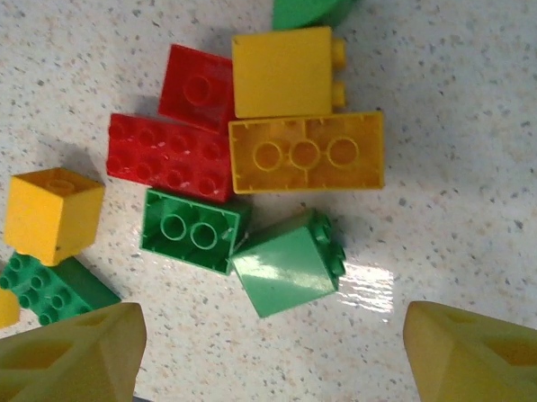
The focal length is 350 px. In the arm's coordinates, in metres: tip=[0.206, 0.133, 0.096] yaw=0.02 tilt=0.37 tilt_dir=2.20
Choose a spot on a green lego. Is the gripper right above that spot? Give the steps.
Green lego: pixel (288, 264)
Where the gripper would land: (302, 250)
Offset right in the image ~ -0.006 m
Offset up in the image ~ -0.007 m
Image right, in the arm's axes = (cos(yaw), sin(yaw)) = (cos(0.02), sin(0.02)) = (1.000, 0.020)
Image up, in the arm's axes = (-sin(yaw), cos(yaw)) = (-0.020, 1.000)
Move = offset right * image right + offset up * image up = -0.006 * (1.000, 0.020) + (-0.007) * (-0.020, 1.000) = (-0.006, -0.007) m
Goal = tip + move = (0.206, 0.133) + (-0.006, -0.007) = (0.200, 0.126) m
Distance to move = sqrt((-0.006)**2 + (-0.007)**2) = 0.009 m
Lined up (within 0.02 m)? 0.009 < 0.02, so yes
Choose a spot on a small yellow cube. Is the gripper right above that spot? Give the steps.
Small yellow cube: pixel (54, 204)
Where the gripper would land: (302, 250)
Offset right in the image ~ -0.121 m
Offset up in the image ~ 0.016 m
Image right, in the arm's axes = (cos(yaw), sin(yaw)) = (cos(0.02), sin(0.02)) = (1.000, 0.020)
Image up, in the arm's axes = (-sin(yaw), cos(yaw)) = (-0.020, 1.000)
Move = offset right * image right + offset up * image up = -0.121 * (1.000, 0.020) + 0.016 * (-0.020, 1.000) = (-0.121, 0.014) m
Goal = tip + move = (0.206, 0.133) + (-0.121, 0.014) = (0.085, 0.147) m
Distance to move = sqrt((-0.121)**2 + 0.014**2) = 0.122 m
Lined up (within 0.02 m)? 0.122 >= 0.02, so no
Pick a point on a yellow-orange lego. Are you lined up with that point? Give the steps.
Yellow-orange lego: pixel (332, 152)
Where the gripper would land: (302, 250)
Offset right in the image ~ 0.012 m
Offset up in the image ~ 0.041 m
Image right, in the arm's axes = (cos(yaw), sin(yaw)) = (cos(0.02), sin(0.02)) = (1.000, 0.020)
Image up, in the arm's axes = (-sin(yaw), cos(yaw)) = (-0.020, 1.000)
Move = offset right * image right + offset up * image up = 0.012 * (1.000, 0.020) + 0.041 * (-0.020, 1.000) = (0.011, 0.041) m
Goal = tip + move = (0.206, 0.133) + (0.011, 0.041) = (0.217, 0.174) m
Distance to move = sqrt(0.011**2 + 0.041**2) = 0.042 m
Lined up (within 0.02 m)? 0.042 >= 0.02, so no
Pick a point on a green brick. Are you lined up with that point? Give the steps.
Green brick: pixel (193, 231)
Where the gripper would land: (302, 250)
Offset right in the image ~ -0.053 m
Offset up in the image ~ 0.004 m
Image right, in the arm's axes = (cos(yaw), sin(yaw)) = (cos(0.02), sin(0.02)) = (1.000, 0.020)
Image up, in the arm's axes = (-sin(yaw), cos(yaw)) = (-0.020, 1.000)
Move = offset right * image right + offset up * image up = -0.053 * (1.000, 0.020) + 0.004 * (-0.020, 1.000) = (-0.053, 0.003) m
Goal = tip + move = (0.206, 0.133) + (-0.053, 0.003) = (0.153, 0.136) m
Distance to move = sqrt((-0.053)**2 + 0.003**2) = 0.053 m
Lined up (within 0.02 m)? 0.053 >= 0.02, so no
